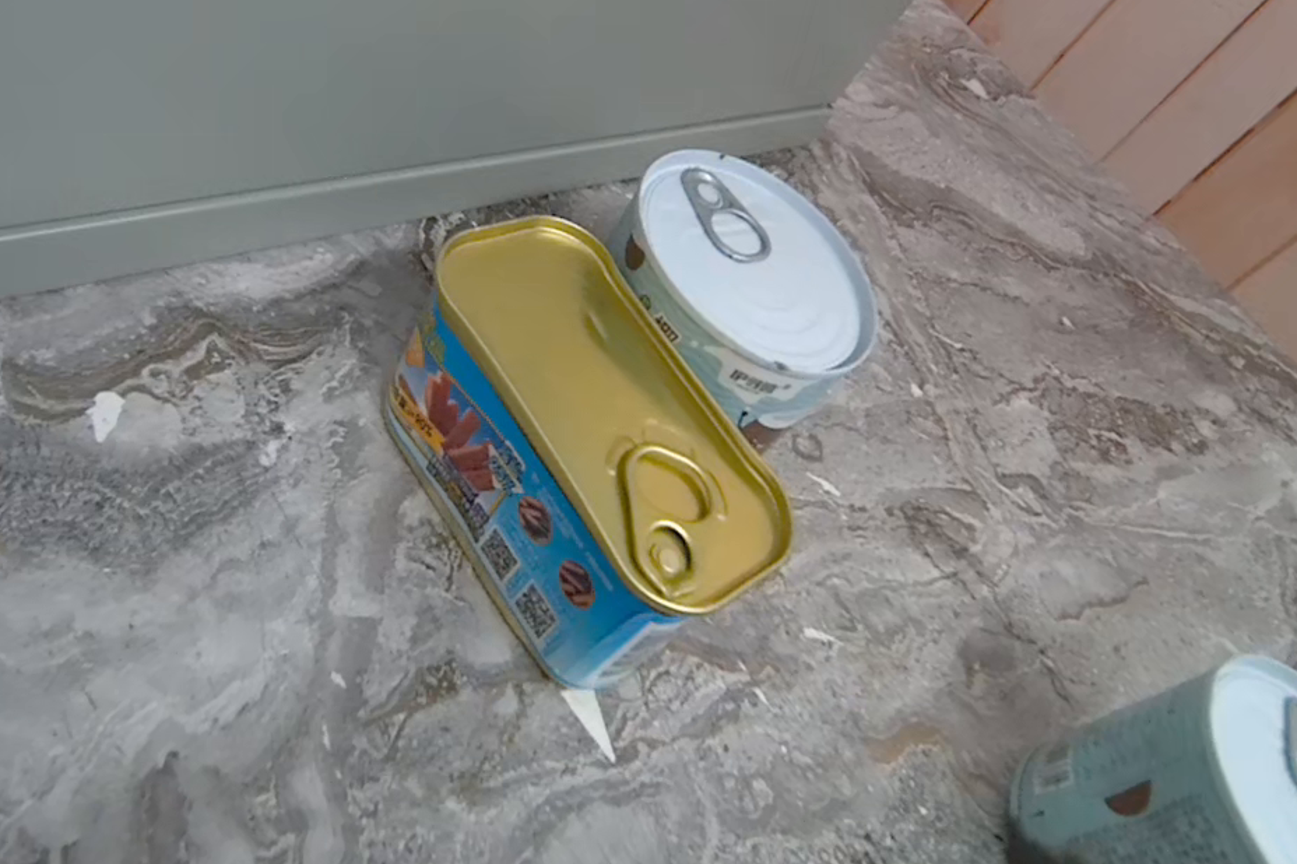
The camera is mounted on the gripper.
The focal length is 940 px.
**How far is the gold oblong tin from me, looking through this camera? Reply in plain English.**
About 0.214 metres.

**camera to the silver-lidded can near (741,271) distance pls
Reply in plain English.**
About 0.252 metres from the camera.

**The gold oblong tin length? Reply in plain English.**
My estimate is 0.102 metres.

